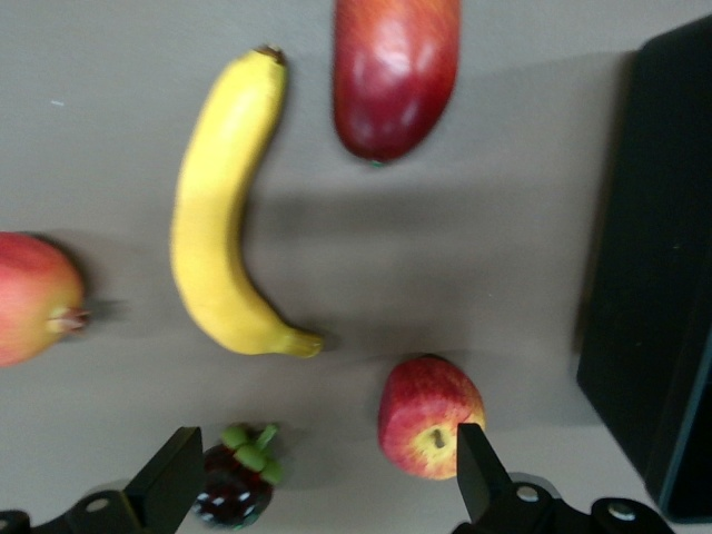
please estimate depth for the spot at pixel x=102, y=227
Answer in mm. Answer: 277 mm
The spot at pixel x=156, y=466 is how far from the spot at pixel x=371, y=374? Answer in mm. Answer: 205 mm
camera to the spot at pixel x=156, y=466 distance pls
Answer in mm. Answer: 121 mm
